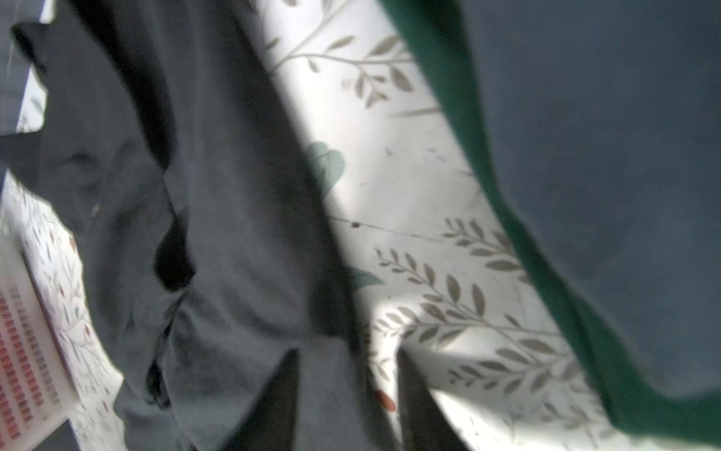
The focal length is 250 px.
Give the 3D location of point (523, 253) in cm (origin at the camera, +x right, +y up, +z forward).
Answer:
(4.7, -0.9, 6.8)

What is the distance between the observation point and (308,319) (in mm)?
96

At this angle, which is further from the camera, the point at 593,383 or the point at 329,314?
the point at 329,314

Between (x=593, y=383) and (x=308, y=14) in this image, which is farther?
(x=308, y=14)

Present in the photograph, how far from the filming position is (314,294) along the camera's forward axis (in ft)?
0.310

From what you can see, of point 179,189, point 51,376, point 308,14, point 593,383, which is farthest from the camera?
point 51,376

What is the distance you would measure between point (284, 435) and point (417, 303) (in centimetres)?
5.6

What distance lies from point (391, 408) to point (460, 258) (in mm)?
66

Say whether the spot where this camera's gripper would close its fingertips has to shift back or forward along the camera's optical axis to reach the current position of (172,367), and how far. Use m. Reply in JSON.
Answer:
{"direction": "forward", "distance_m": 0.032}

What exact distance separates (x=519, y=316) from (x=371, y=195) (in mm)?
55

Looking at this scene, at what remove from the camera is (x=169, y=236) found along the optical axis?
123 millimetres

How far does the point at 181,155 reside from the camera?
112 mm

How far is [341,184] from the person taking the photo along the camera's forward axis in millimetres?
92

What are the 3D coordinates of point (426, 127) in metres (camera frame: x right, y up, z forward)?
(0.023, 0.025, 0.074)

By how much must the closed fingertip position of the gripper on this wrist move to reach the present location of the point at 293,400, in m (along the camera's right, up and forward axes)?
(-0.017, -0.004, -0.013)

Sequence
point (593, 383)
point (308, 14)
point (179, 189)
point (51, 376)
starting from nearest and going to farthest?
1. point (593, 383)
2. point (308, 14)
3. point (179, 189)
4. point (51, 376)

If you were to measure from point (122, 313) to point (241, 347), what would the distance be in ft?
0.253

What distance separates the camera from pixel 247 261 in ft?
0.333

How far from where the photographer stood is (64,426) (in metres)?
0.479

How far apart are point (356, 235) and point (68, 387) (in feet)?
1.840

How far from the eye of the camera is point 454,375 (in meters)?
0.085

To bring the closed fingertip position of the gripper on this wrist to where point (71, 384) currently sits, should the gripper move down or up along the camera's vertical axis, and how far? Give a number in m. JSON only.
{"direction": "down", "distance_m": 0.185}

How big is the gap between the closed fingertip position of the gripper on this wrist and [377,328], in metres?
0.017

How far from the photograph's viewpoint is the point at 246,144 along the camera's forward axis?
92mm

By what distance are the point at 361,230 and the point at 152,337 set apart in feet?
0.408

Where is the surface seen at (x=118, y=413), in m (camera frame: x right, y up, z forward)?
(-0.175, -0.139, 0.193)

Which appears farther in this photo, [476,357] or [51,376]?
[51,376]
